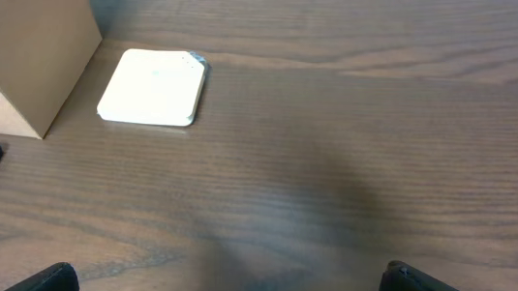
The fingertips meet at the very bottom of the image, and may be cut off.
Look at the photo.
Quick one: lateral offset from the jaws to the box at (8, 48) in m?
Looks like 0.147 metres to the left.

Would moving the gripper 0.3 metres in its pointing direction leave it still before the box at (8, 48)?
no

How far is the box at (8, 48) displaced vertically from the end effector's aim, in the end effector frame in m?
About 0.060 metres up.

